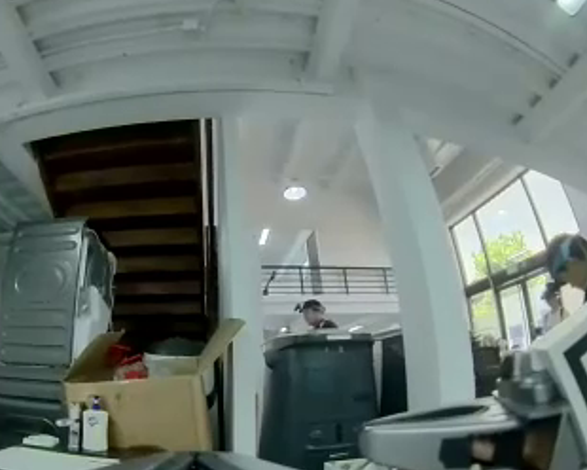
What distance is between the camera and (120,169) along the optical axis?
191.4cm

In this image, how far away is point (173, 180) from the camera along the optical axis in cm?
200.6

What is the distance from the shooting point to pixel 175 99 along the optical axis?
5.124ft

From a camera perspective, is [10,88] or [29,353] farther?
[10,88]

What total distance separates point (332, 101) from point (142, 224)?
1.65 m

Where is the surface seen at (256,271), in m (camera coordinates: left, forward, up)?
(0.171, 1.376, -0.174)

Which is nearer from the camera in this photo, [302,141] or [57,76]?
[57,76]

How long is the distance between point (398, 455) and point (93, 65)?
2.13 metres

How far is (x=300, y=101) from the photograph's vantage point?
1761 millimetres

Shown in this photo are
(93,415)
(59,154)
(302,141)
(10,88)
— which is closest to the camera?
(93,415)

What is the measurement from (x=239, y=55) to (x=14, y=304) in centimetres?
194.0

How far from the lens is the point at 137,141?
5.932 feet

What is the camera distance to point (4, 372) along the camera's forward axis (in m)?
0.78

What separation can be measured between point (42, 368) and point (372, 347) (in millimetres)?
1660

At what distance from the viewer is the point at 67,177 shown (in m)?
1.78

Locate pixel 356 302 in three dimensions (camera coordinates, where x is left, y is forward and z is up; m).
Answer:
(-1.061, 4.782, -1.054)

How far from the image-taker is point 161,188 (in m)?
2.04

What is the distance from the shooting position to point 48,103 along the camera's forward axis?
1266 millimetres

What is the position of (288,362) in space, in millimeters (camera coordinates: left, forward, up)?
(-4, 1303, -601)

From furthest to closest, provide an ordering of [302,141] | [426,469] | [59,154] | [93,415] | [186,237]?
1. [302,141]
2. [186,237]
3. [59,154]
4. [93,415]
5. [426,469]

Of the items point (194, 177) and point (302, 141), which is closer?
point (194, 177)

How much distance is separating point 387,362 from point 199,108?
5.815ft

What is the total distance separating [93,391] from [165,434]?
312 millimetres
